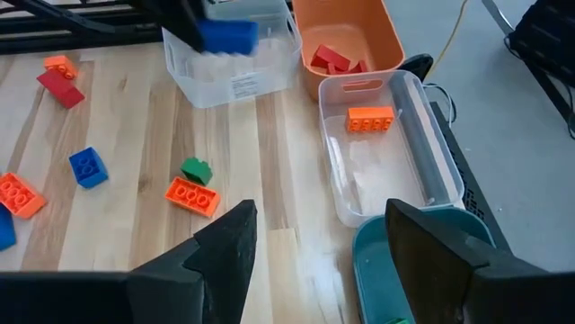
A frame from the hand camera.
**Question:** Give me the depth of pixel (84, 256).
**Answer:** 37cm.

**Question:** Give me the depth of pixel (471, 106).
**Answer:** 155cm.

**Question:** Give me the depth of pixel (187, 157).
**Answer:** 43cm.

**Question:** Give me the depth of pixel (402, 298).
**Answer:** 35cm.

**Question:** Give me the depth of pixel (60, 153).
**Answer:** 43cm.

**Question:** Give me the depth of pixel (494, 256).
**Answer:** 6cm.

